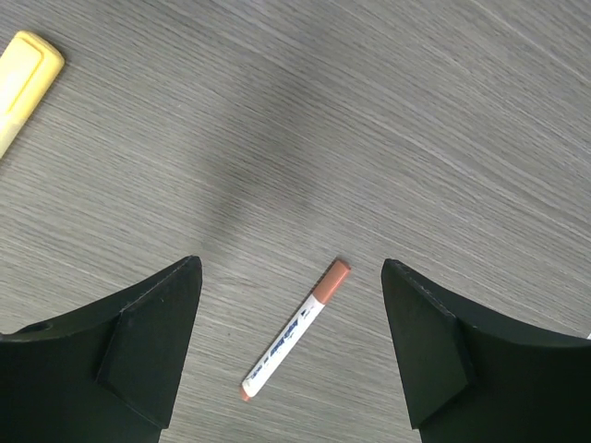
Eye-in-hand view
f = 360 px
Is the surface at (39, 107) or the surface at (416, 191) the nearer one? Answer in a sentence.
Answer: The surface at (39, 107) is closest.
Is the surface at (32, 50) or the surface at (464, 419) the nearer one? Answer in a sentence.
Answer: The surface at (464, 419) is closest.
Is the surface at (302, 261) or the surface at (15, 78) the nearer one? Answer in a sentence.
Answer: The surface at (15, 78) is closest.
Would the surface at (530, 205) be more than 40 cm from the camera in this shot? Yes or no?
Answer: no
